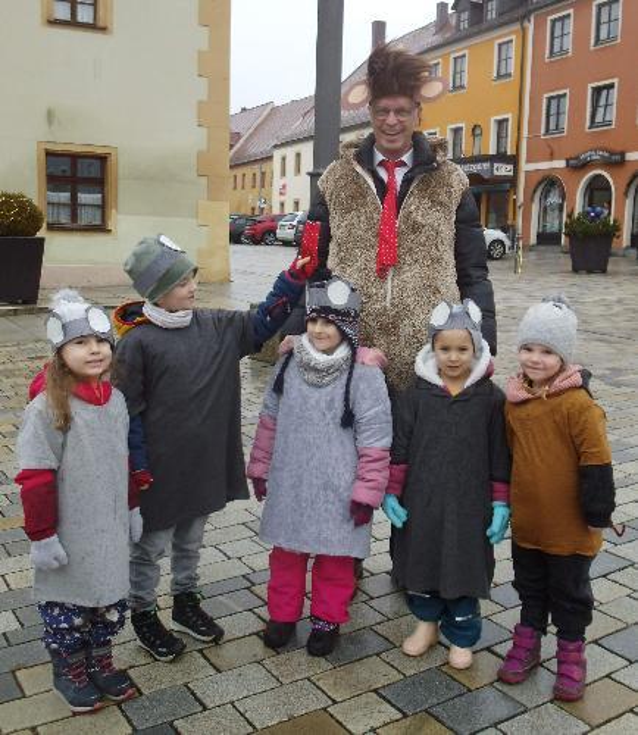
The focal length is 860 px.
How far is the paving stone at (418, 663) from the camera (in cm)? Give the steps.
Endpoints: (381, 658), (446, 653)
Physical size ≈ 23.4 cm
Apparent size = √((446 − 381)² + (658 − 653)²) = 65 px
Depth = focal length × physical size / apparent size = 860 × 23.4 / 65 = 309.6 cm
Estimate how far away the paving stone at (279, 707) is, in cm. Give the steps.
Endpoints: (244, 716), (320, 690)
Physical size ≈ 25.9 cm
Apparent size = √((320 − 244)² + (716 − 690)²) = 80 px
Depth = focal length × physical size / apparent size = 860 × 25.9 / 80 = 278.4 cm
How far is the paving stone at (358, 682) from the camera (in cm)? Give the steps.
Endpoints: (321, 689), (390, 665)
Physical size ≈ 25.0 cm
Apparent size = √((390 − 321)² + (689 − 665)²) = 73 px
Depth = focal length × physical size / apparent size = 860 × 25.0 / 73 = 294.5 cm
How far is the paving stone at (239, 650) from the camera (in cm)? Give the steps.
Endpoints: (203, 652), (273, 653)
Physical size ≈ 25.2 cm
Apparent size = √((273 − 203)² + (653 − 652)²) = 70 px
Depth = focal length × physical size / apparent size = 860 × 25.2 / 70 = 309.6 cm
